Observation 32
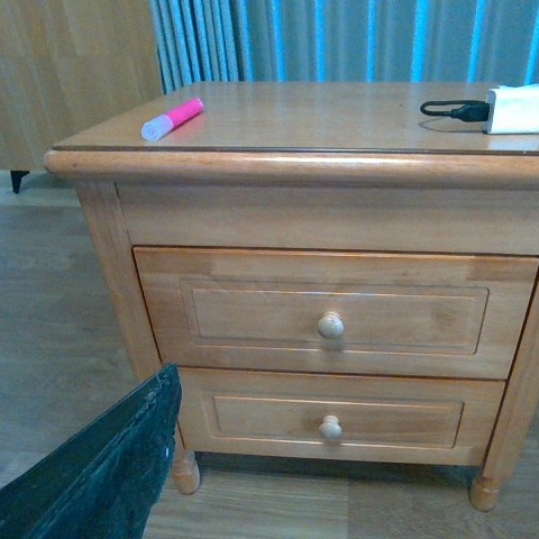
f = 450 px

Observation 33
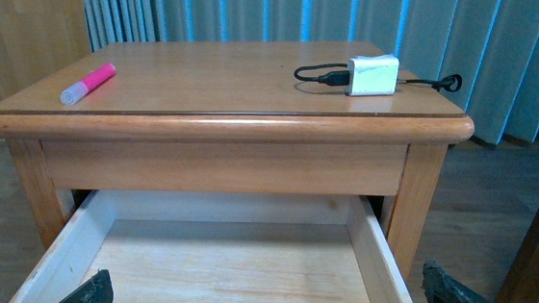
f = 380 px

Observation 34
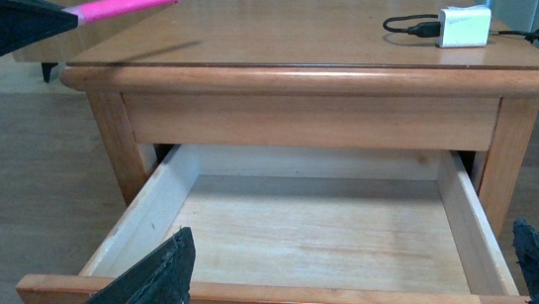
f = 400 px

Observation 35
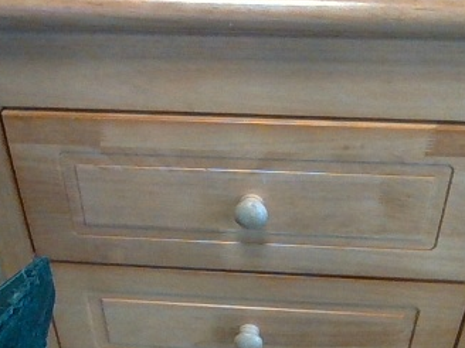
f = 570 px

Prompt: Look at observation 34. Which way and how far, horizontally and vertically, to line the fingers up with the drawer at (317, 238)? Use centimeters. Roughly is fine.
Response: left 1 / down 24

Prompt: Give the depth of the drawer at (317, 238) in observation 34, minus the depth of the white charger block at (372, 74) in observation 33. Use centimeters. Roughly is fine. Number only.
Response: 6

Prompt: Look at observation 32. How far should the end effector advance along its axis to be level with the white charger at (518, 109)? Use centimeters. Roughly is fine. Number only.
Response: 32

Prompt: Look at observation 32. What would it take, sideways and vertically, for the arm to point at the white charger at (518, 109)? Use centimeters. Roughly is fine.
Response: right 16 / up 0

